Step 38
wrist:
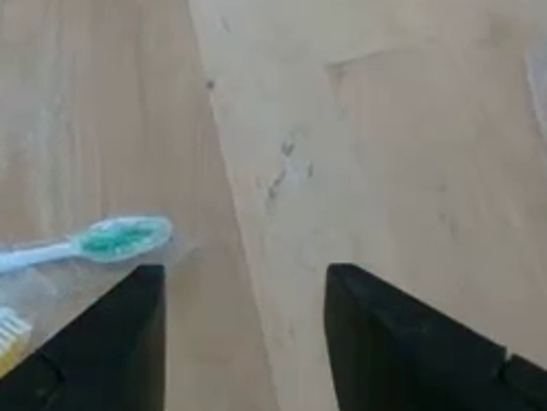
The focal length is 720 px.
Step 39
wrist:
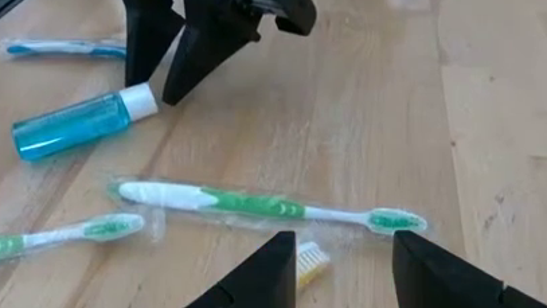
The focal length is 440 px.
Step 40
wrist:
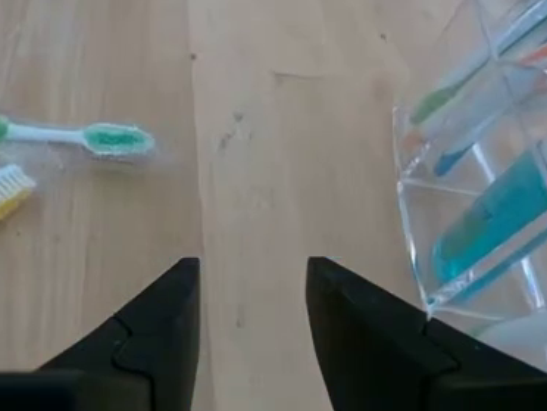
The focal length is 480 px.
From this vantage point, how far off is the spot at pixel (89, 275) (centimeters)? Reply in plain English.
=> Somewhere near 17.6 cm.
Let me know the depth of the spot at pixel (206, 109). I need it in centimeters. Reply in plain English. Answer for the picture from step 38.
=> 27.9 cm from the camera.
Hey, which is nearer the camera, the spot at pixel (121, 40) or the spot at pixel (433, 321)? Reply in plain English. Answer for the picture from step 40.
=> Going with the spot at pixel (433, 321).
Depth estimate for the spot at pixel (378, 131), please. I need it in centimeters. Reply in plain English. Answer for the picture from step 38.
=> The camera is 26.1 cm from the spot at pixel (378, 131).
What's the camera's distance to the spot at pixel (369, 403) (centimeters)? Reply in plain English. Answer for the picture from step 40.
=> Approximately 7.8 cm.
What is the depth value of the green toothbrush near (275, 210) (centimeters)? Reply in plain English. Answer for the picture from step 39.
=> Roughly 24.1 cm from the viewpoint.
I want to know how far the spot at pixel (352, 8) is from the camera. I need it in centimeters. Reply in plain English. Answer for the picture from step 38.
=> The spot at pixel (352, 8) sits about 30.6 cm away.
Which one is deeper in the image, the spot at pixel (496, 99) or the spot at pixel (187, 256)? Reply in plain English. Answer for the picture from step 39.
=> I'd go with the spot at pixel (496, 99).
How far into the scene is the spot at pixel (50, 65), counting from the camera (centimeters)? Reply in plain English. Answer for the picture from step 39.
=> Somewhere near 37.9 cm.
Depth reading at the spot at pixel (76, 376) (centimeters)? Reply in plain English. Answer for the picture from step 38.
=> About 6.8 cm from the camera.
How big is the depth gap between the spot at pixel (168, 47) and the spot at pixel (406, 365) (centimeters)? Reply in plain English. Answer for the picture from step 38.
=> 22.6 cm, approximately.
